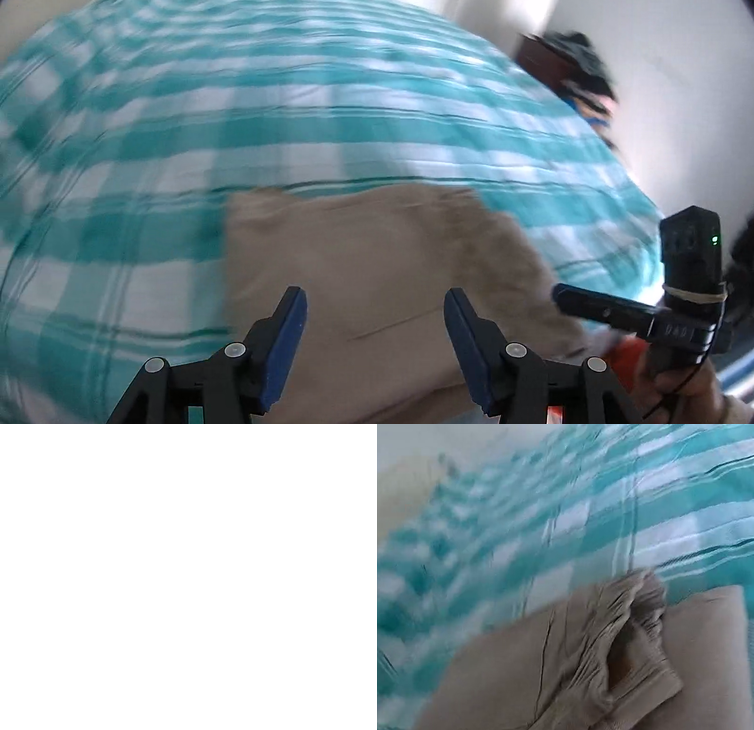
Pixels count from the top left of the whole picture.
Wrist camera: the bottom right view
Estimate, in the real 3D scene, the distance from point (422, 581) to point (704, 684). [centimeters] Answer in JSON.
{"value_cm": 90.6}

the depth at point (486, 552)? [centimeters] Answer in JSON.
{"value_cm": 73.3}

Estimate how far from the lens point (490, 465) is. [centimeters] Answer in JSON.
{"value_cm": 155.0}

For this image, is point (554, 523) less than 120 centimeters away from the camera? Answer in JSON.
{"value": true}

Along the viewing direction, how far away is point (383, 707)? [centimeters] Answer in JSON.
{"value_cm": 50.7}

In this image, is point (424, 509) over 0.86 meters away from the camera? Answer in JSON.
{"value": true}

